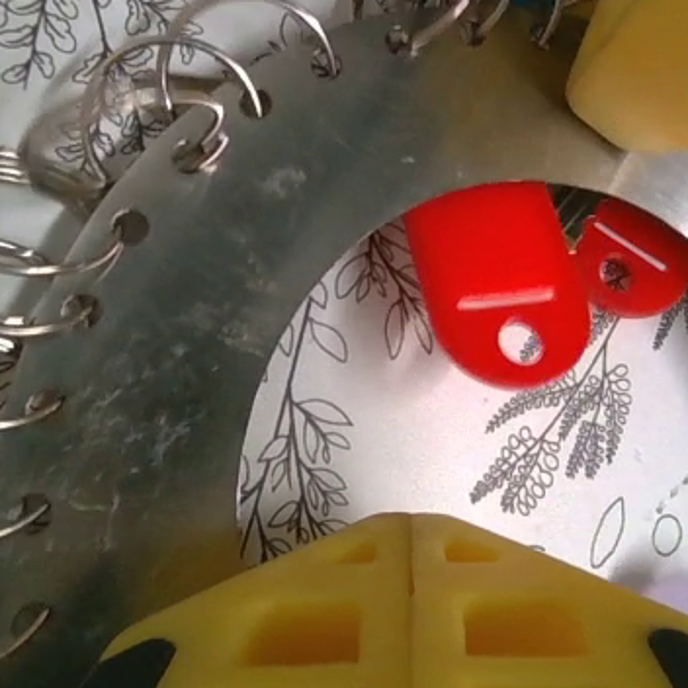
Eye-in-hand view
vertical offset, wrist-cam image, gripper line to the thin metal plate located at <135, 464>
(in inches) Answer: up by 0.5
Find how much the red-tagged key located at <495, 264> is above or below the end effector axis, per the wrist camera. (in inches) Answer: up by 1.1
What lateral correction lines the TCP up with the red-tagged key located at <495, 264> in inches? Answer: right by 0.4
